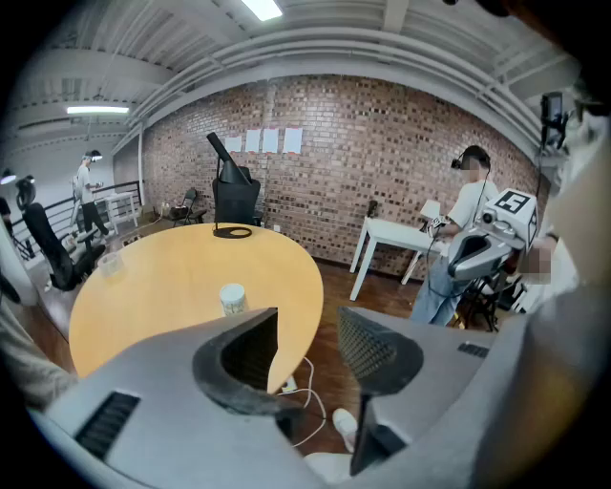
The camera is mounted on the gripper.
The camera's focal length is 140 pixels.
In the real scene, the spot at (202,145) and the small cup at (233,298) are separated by 2531 mm, point to point.
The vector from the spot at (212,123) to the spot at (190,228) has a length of 1914 mm.
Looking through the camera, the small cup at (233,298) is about 270 mm away.
